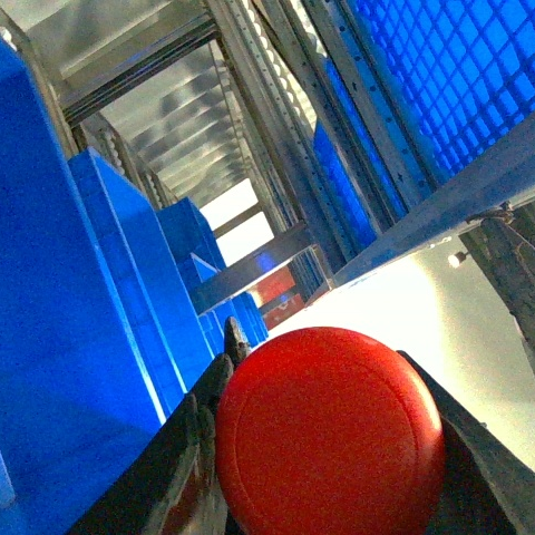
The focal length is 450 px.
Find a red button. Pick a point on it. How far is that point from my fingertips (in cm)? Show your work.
Where the fingertips would meet: at (304, 367), depth ~ 10.2 cm
Red button: at (329, 435), depth ~ 6.8 cm
Ahead = object depth - fingertip depth = 6.8 - 10.2 = -3.4 cm
Right of the fingertips ~ 0.1 cm
Down from the fingertips ~ 0.3 cm
Distance = sqrt(ahead**2 + right**2 + down**2) = sqrt((-3.4)**2 + 0.1**2 + 0.3**2) = 3.4 cm
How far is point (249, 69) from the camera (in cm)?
86.4
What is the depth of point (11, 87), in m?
0.43
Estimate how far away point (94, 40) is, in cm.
98.2
